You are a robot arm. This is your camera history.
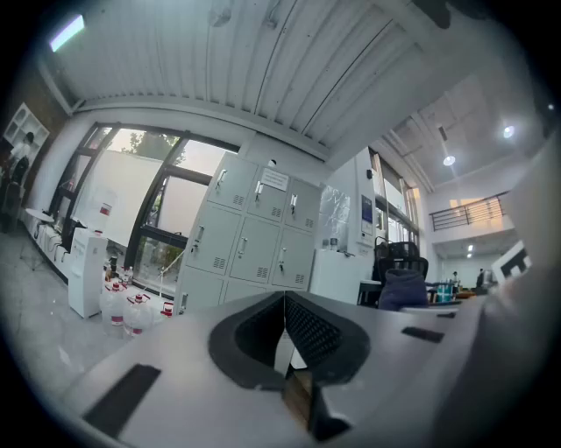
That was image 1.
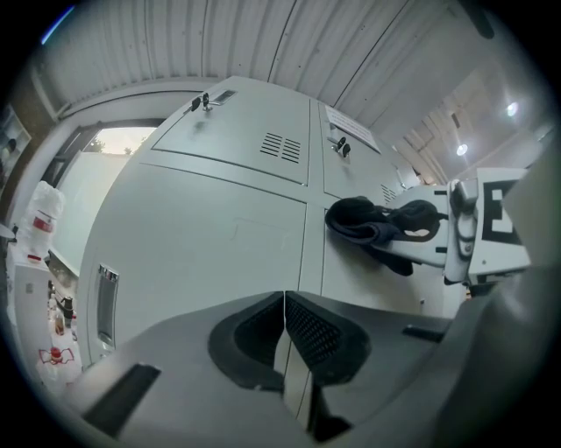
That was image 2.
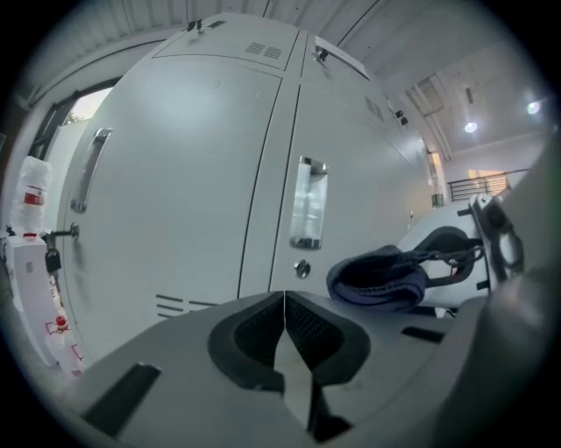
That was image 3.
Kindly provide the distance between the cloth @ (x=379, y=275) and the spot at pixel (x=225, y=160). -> ~16.6 centimeters
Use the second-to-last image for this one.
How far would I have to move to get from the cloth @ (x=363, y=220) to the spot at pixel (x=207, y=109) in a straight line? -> I'd say 33.6 centimeters.
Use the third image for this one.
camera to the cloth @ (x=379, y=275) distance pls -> It's about 7.9 centimeters away.
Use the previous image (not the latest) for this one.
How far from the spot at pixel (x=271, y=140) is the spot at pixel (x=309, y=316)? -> It's about 24.9 centimeters.
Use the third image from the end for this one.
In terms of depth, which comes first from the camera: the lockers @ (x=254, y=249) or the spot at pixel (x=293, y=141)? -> The lockers @ (x=254, y=249) is closest.
